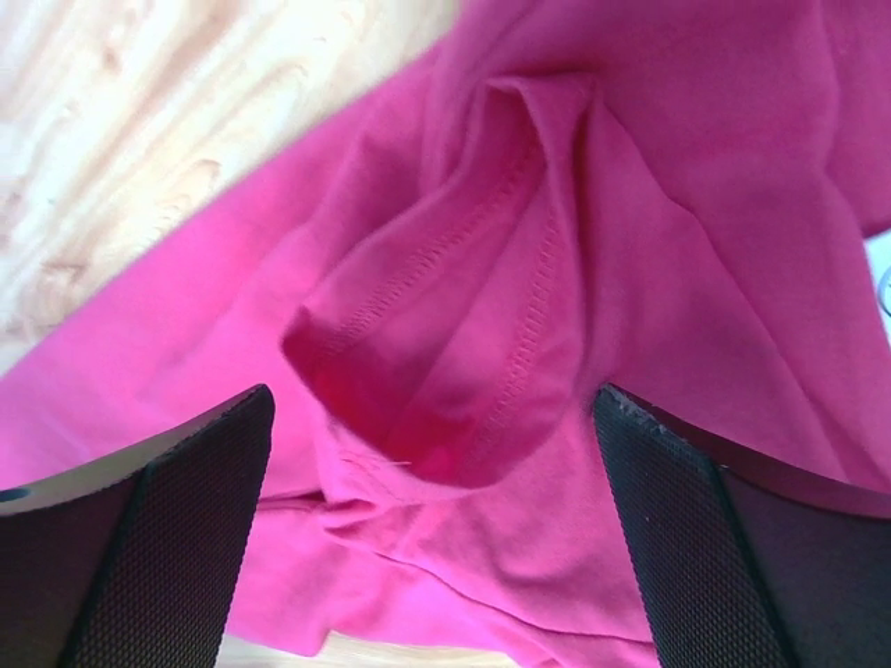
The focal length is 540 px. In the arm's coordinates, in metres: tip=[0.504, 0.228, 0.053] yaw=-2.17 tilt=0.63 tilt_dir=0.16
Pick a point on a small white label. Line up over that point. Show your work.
Small white label: at (880, 244)
Going straight down, the gripper lands at: (458, 380)
Offset right in the picture ≈ 0.092 m
Offset up in the picture ≈ 0.050 m
Picture right, in the arm's axes = (cos(yaw), sin(yaw)) = (cos(-2.17), sin(-2.17)) = (-0.564, -0.826)
Picture up, in the arm's axes = (-sin(yaw), cos(yaw)) = (0.826, -0.564)
Move = offset right * picture right + offset up * picture up = 0.092 * (-0.564, -0.826) + 0.050 * (0.826, -0.564) = (-0.011, -0.104) m
Goal = tip + move = (0.504, 0.228) + (-0.011, -0.104) = (0.493, 0.124) m
Distance to move = sqrt((-0.011)^2 + (-0.104)^2) = 0.105 m
Already lined up (within 0.02 m)? 0.105 >= 0.02, so no
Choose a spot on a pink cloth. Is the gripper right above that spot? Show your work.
Pink cloth: at (629, 194)
Going straight down, the gripper lands at: (458, 380)
Offset right in the picture ≈ 0.042 m
Offset up in the picture ≈ 0.058 m
Picture right, in the arm's axes = (cos(yaw), sin(yaw)) = (cos(-2.17), sin(-2.17)) = (-0.564, -0.826)
Picture up, in the arm's axes = (-sin(yaw), cos(yaw)) = (0.826, -0.564)
Move = offset right * picture right + offset up * picture up = 0.042 * (-0.564, -0.826) + 0.058 * (0.826, -0.564) = (0.024, -0.067) m
Goal = tip + move = (0.504, 0.228) + (0.024, -0.067) = (0.528, 0.161) m
Distance to move = sqrt(0.024^2 + (-0.067)^2) = 0.071 m
Lined up (within 0.02 m)? 0.071 >= 0.02, so no
